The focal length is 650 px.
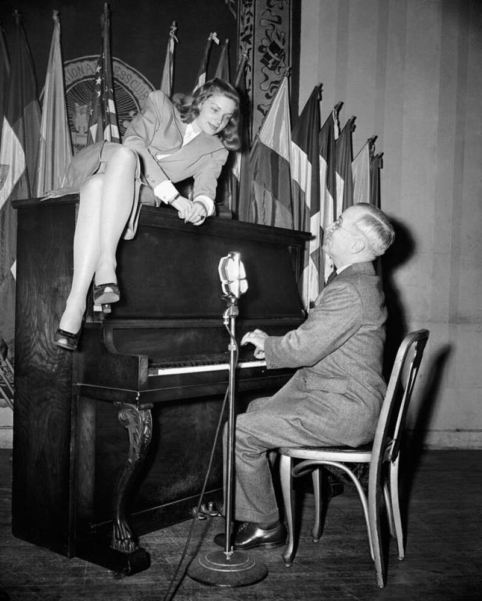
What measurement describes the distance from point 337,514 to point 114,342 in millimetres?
1696

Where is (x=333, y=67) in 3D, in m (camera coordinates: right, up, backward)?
(0.80, 2.01, -5.63)

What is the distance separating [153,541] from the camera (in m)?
3.16

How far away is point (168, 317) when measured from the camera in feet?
10.2

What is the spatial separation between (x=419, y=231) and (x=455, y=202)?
0.41 meters

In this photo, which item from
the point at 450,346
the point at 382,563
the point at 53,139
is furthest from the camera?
the point at 450,346

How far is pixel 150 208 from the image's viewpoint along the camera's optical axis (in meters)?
3.05

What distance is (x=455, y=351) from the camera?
569cm

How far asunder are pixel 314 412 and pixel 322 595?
0.71 m

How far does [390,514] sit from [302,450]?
60 cm

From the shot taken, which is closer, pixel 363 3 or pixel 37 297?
pixel 37 297

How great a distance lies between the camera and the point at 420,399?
18.6 feet

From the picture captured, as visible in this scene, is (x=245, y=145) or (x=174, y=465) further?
(x=245, y=145)

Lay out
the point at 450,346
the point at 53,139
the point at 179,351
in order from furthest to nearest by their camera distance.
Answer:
the point at 450,346 → the point at 53,139 → the point at 179,351

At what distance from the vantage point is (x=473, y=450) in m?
5.61

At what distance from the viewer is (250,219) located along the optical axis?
521 centimetres

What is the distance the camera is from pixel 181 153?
3398 millimetres

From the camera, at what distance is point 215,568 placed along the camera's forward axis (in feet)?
8.68

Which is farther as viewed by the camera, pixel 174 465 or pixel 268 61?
pixel 268 61

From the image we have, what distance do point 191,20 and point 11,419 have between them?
3466mm

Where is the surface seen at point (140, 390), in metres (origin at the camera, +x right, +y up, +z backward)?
(-0.41, -0.36, -2.64)

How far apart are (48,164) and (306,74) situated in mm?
2321

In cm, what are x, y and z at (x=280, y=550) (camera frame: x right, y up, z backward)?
(18, -116, -303)
